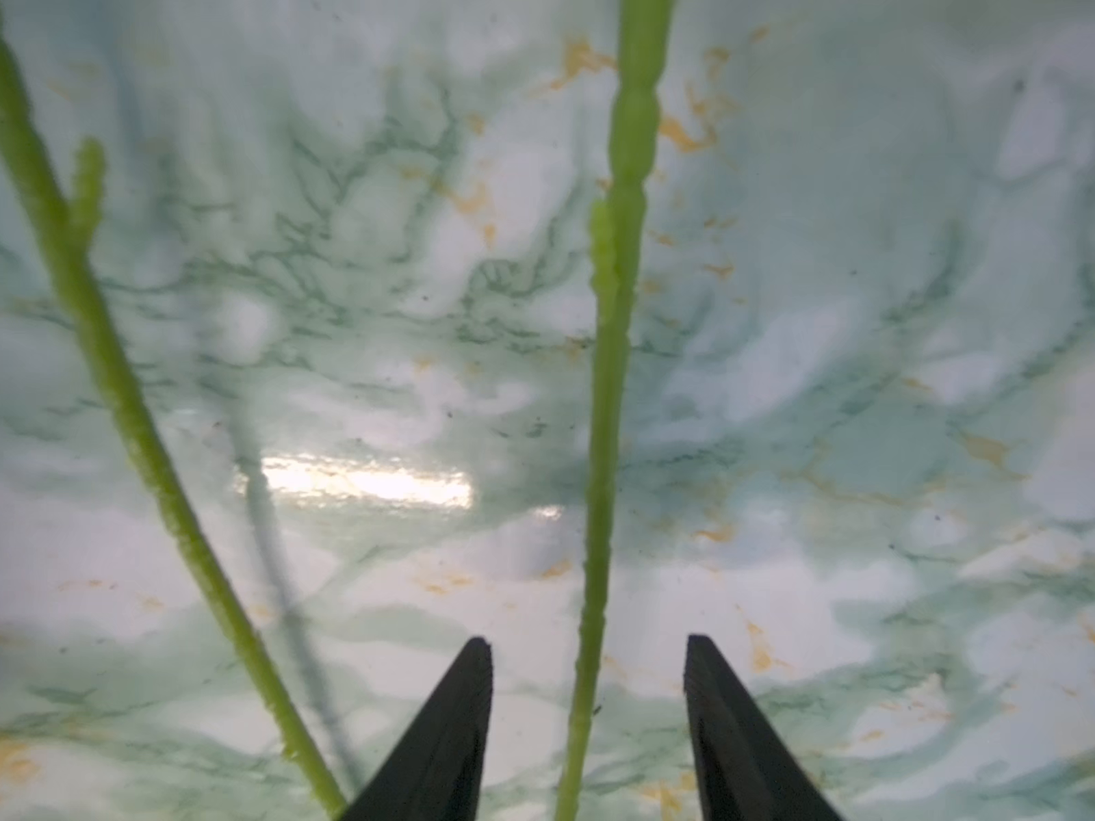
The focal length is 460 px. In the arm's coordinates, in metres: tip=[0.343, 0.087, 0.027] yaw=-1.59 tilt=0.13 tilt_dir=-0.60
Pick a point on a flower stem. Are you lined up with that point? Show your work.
Flower stem: at (65, 220)
Spot straight below the gripper: (573, 589)
Offset right in the image ≈ -0.089 m
Offset up in the image ≈ 0.080 m
Image right, in the arm's axes = (cos(yaw), sin(yaw)) = (cos(-1.59), sin(-1.59)) = (-0.019, -1.000)
Image up, in the arm's axes = (-sin(yaw), cos(yaw)) = (1.000, -0.019)
Move = offset right × image right + offset up × image up = -0.089 × (-0.019, -1.000) + 0.080 × (1.000, -0.019) = (0.082, 0.087) m
New position = tip + move = (0.343, 0.087) + (0.082, 0.087) = (0.425, 0.174) m
Length of the move = √(0.082² + 0.087²) = 0.120 m
Lined up (within 0.02 m)? 0.120 ≥ 0.02, so no
